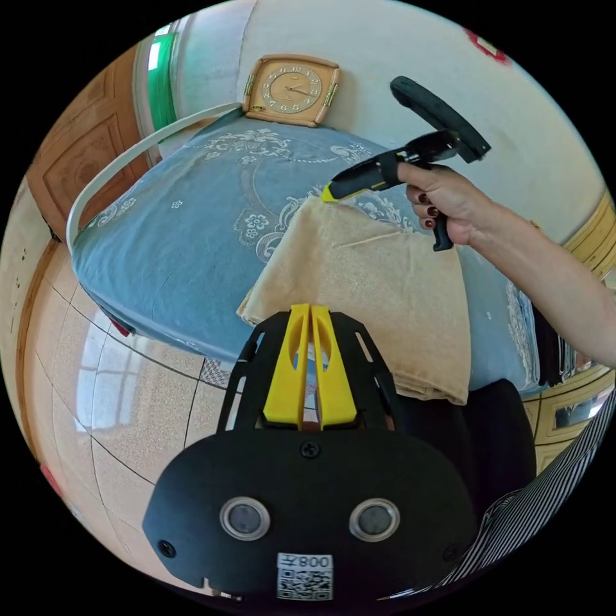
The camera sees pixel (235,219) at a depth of 29 centimeters.
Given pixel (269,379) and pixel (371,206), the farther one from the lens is pixel (371,206).
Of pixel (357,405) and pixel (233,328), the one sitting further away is pixel (233,328).
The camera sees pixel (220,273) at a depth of 25 centimeters.
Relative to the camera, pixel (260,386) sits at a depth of 7 centimeters.
